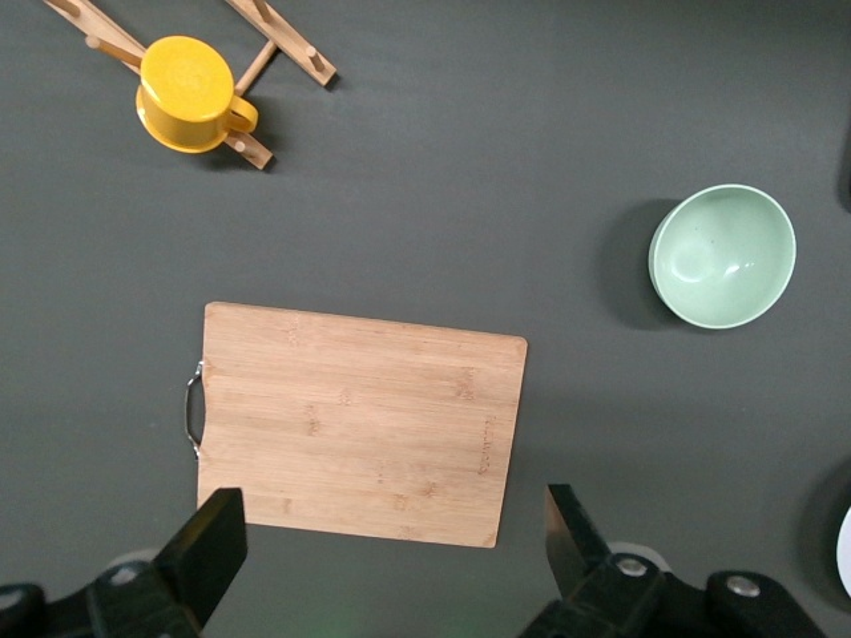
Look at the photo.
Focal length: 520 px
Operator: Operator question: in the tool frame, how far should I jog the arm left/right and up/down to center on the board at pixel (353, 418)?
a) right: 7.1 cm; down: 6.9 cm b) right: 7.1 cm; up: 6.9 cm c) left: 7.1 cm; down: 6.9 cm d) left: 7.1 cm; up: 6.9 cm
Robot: c)
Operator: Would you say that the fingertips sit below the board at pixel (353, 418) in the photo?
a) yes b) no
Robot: a)
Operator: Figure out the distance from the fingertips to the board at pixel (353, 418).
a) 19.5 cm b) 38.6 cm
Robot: b)
